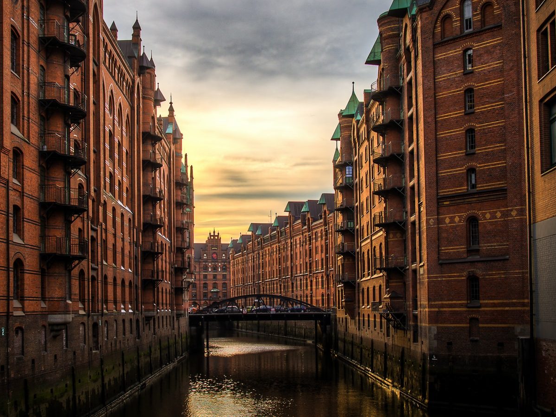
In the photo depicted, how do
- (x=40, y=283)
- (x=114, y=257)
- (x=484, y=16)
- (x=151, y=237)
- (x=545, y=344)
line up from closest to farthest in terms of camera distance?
1. (x=545, y=344)
2. (x=40, y=283)
3. (x=484, y=16)
4. (x=114, y=257)
5. (x=151, y=237)

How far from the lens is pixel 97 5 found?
36.9 m

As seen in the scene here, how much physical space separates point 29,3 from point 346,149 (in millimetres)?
40383

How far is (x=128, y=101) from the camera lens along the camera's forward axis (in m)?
46.9

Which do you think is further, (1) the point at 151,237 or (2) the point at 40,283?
(1) the point at 151,237

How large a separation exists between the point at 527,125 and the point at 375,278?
26.2 m

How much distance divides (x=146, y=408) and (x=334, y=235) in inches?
1847

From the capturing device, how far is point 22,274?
1005 inches

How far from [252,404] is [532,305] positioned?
1768cm

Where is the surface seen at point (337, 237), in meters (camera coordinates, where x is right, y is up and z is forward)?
(5.76, -2.82, 70.27)

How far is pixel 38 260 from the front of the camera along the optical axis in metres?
27.1

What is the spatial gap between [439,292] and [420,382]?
175 inches

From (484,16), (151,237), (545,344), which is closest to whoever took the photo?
(545,344)

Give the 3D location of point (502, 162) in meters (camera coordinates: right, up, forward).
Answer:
(9.84, 2.03, 32.06)

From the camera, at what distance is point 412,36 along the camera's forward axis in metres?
36.6

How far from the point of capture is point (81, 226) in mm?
32092

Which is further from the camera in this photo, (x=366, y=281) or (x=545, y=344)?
(x=366, y=281)

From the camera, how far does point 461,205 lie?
108 feet

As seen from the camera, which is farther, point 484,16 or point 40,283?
point 484,16

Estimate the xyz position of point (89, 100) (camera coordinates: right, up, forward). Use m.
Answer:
(-9.01, 5.18, 34.43)

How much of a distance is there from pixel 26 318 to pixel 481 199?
19.7 metres

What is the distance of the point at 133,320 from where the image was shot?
44.1m

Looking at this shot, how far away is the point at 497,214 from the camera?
32041 mm
